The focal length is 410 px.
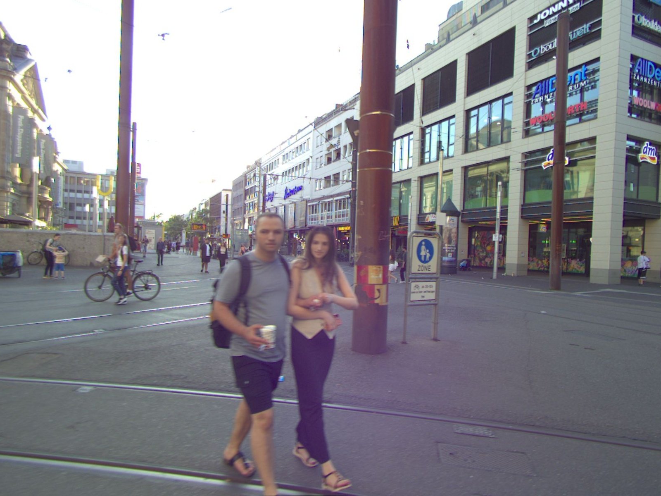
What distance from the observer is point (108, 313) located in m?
7.83

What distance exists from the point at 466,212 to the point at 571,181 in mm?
45489

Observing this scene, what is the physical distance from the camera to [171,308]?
343 inches

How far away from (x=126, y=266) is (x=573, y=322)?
34.2ft

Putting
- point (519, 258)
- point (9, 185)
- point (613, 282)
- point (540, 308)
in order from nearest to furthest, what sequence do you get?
point (540, 308) → point (613, 282) → point (519, 258) → point (9, 185)

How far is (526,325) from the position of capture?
8.63 meters

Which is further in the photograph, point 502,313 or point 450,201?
point 450,201

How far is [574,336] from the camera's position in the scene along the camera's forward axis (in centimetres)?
789

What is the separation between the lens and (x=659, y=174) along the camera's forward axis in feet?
83.6

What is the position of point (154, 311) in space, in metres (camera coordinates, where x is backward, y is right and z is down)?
(-8.25, -3.66, 1.26)

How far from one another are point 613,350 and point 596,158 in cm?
2090

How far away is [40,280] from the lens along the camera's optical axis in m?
11.9

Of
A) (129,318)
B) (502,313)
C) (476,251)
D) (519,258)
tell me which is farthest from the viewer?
(476,251)

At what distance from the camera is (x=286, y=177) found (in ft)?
233

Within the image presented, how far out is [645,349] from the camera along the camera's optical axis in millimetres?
7119

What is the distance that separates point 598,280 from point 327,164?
38499mm

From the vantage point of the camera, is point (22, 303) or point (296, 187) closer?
point (22, 303)

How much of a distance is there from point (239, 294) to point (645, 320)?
1178cm

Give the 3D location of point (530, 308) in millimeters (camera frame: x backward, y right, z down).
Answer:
(-11776, 5624, 1647)

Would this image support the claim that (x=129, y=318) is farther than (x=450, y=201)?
No

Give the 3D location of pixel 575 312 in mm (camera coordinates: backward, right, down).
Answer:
(-11491, 6697, 1688)

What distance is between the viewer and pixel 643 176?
88.3 ft

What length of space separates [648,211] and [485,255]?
13.4 metres
